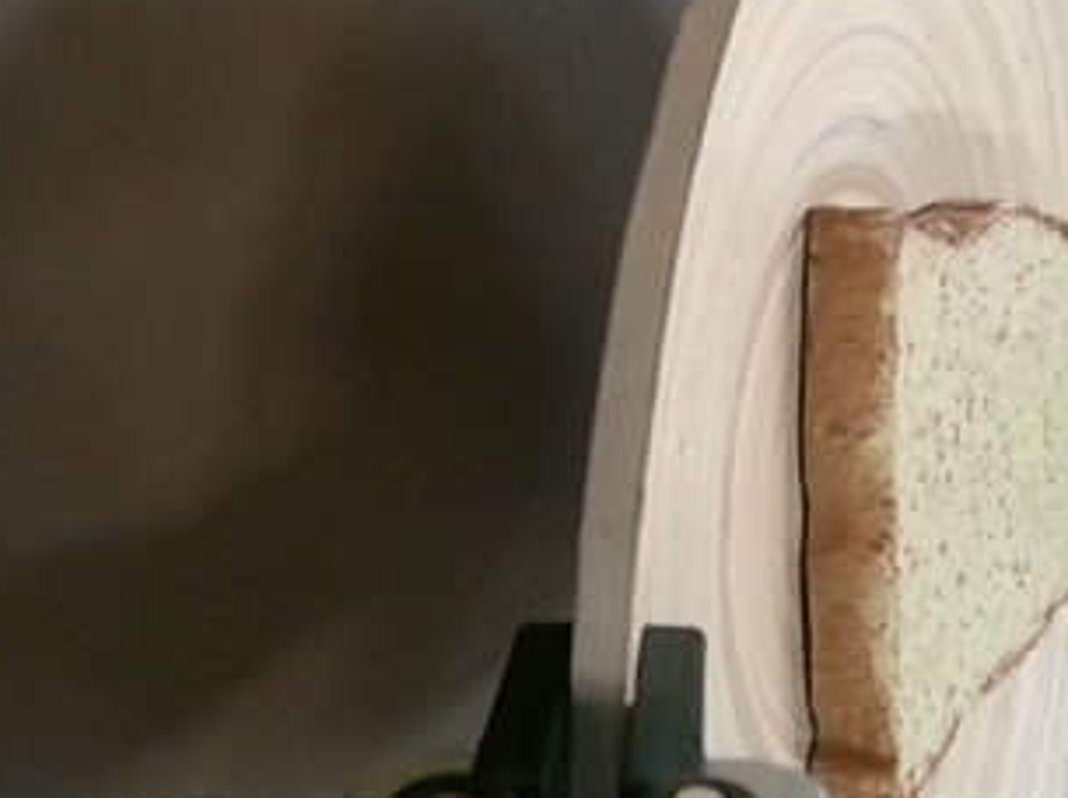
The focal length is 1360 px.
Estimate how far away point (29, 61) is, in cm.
18.8
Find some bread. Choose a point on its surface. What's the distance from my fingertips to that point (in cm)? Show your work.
Where the fingertips would meet: at (605, 759), depth ≈ 16.4 cm
Bread: at (982, 442), depth ≈ 29.7 cm
Forward = object depth - fingertip depth = 29.7 - 16.4 = 13.3 cm
Right of the fingertips ≈ 7.4 cm
Down from the fingertips ≈ -1.9 cm
Distance = √(forward² + right² + down²) = √(13.3² + 7.4² + (-1.9)²) = 15.3 cm
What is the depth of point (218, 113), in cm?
21.7
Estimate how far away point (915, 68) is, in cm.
28.8
